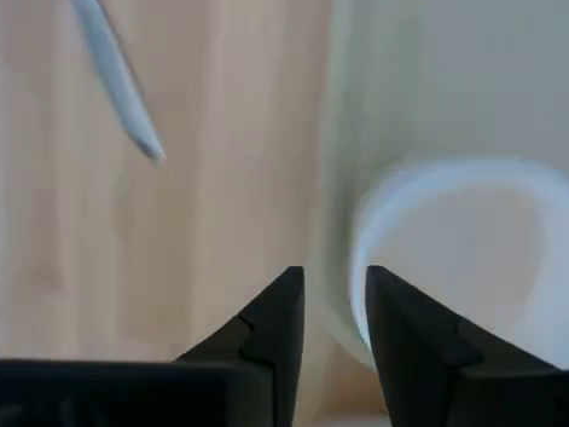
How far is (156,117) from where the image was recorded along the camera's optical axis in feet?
0.80

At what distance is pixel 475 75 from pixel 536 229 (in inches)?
3.51

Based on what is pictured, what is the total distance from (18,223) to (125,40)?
0.480 ft

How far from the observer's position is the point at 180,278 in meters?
0.26

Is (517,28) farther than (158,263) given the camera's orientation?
No

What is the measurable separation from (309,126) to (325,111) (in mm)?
12

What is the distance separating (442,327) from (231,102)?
19.6 centimetres

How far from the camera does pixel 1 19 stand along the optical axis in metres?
0.25

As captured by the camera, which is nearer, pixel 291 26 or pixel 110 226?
pixel 291 26

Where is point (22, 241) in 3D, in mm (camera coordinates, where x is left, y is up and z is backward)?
(184, -20, -273)

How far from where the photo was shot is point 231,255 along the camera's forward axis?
0.815 feet

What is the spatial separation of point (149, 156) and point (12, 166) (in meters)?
0.10

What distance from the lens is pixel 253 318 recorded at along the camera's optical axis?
0.07 meters

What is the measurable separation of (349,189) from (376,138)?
0.03 meters

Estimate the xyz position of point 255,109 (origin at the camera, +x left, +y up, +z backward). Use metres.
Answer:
(0.017, 0.061, -0.231)

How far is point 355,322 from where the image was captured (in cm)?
23.7

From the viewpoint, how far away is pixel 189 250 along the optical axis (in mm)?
253

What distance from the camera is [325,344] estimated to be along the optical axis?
0.25m

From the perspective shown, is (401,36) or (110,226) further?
(110,226)

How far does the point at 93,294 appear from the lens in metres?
0.27

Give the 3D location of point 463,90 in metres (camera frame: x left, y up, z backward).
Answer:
(-0.096, 0.066, -0.209)
